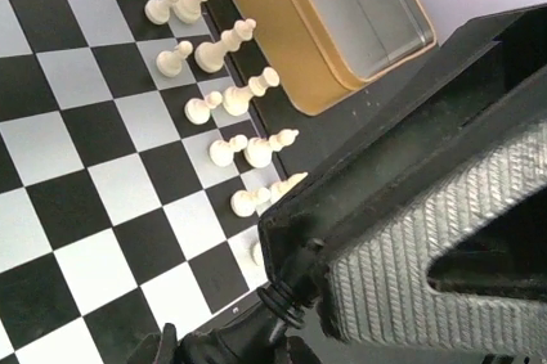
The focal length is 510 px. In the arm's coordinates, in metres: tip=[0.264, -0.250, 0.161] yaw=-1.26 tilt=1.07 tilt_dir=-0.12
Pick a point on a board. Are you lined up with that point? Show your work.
Board: at (2, 134)
Spot straight below the gripper: (225, 361)
Error right in the image: about -0.026 m
Error up in the image: about 0.108 m
Image right, in the arm's axes = (cos(yaw), sin(yaw)) = (cos(-1.26), sin(-1.26)) = (0.306, -0.952)
Image up, in the arm's axes = (-sin(yaw), cos(yaw)) = (0.952, 0.306)
Move = error right * image right + error up * image up = -0.026 * (0.306, -0.952) + 0.108 * (0.952, 0.306) = (0.095, 0.058) m
Target = tip + move = (0.264, -0.250) + (0.095, 0.058) = (0.359, -0.192) m
Distance to move = sqrt(0.095^2 + 0.058^2) = 0.111 m
Lined up (within 0.02 m)? 0.111 >= 0.02, so no
